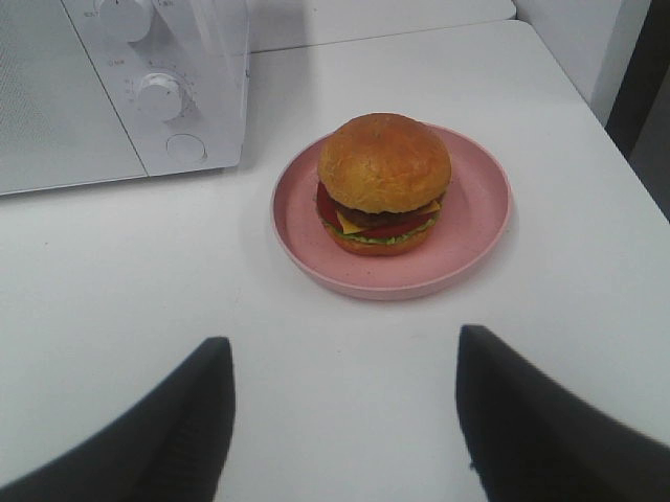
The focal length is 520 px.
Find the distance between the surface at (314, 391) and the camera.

37.9 cm

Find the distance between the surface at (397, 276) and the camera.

42.6 cm

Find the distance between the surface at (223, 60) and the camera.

47.7 cm

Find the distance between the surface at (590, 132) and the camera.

53.8 cm

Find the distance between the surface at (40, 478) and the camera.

6.6 cm

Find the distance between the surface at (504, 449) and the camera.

9.3 cm

